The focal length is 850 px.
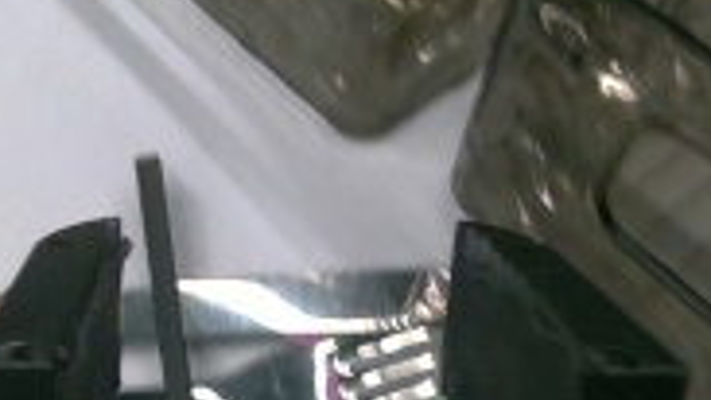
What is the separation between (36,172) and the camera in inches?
8.06

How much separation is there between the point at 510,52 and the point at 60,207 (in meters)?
0.11

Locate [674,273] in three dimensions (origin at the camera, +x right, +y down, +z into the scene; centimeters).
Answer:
(5.6, 1.4, 16.5)

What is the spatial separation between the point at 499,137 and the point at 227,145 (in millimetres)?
69

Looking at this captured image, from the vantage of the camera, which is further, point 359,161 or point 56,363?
point 359,161

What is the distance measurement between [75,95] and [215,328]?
82 millimetres

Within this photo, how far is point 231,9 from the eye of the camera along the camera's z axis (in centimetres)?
22.6

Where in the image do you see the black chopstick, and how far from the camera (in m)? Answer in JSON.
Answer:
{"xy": [176, 398], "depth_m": 0.169}

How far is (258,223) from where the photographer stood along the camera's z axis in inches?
7.91

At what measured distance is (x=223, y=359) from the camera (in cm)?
17.9

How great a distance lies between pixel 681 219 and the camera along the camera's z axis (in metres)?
0.21

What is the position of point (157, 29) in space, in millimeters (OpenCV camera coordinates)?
(-56, -49, 235)

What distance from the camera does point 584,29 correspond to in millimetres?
148

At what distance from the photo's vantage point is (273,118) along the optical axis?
0.22 metres

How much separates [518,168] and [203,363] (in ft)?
0.25

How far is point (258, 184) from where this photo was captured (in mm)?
207

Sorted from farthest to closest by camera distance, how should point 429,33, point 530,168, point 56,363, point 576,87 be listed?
point 429,33
point 530,168
point 576,87
point 56,363

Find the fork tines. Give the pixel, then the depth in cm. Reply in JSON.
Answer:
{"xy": [371, 386], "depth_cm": 17.7}

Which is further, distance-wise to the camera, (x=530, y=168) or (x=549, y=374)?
(x=530, y=168)
